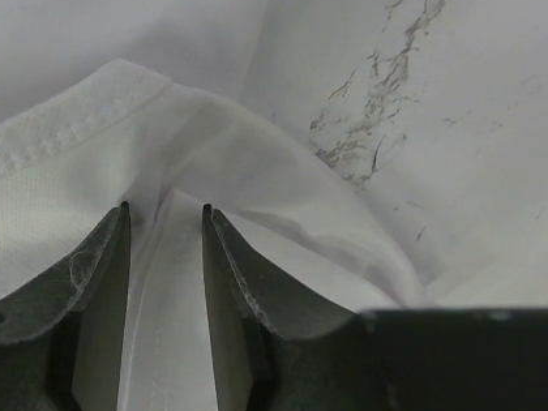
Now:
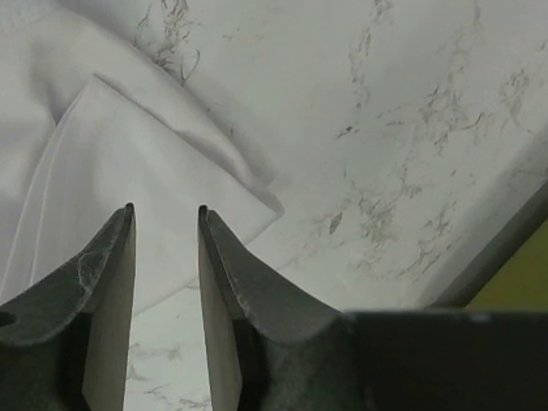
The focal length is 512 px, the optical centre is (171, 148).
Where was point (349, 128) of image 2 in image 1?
out of view
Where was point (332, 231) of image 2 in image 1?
hidden
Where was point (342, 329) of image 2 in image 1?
on the gripper
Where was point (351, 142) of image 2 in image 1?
out of view
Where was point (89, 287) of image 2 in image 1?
on the gripper
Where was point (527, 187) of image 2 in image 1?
out of view
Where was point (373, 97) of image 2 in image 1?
out of view
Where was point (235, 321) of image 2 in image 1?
on the gripper
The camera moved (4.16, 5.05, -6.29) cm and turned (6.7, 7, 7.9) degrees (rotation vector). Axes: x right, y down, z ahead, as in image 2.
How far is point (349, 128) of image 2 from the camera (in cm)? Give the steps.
In image 1: out of view, so can't triangulate
Depth by eye ~ 26.4 cm
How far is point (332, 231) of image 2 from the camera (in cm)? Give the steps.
In image 1: hidden, so can't triangulate
Depth by eye ~ 28.8 cm
